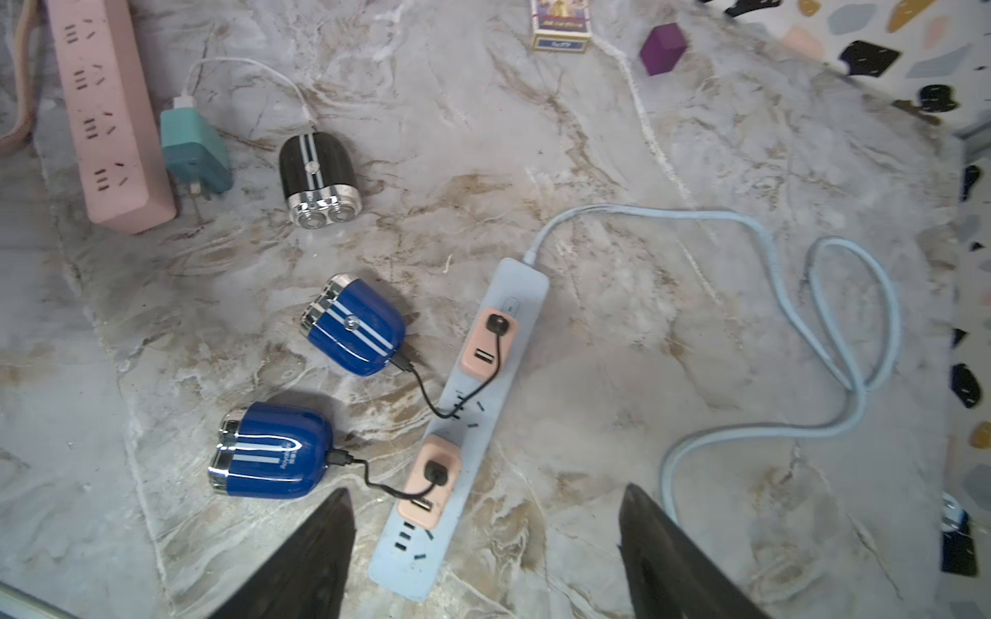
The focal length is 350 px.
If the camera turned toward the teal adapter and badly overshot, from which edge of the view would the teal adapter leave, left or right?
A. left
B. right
B.
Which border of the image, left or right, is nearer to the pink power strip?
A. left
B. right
A.
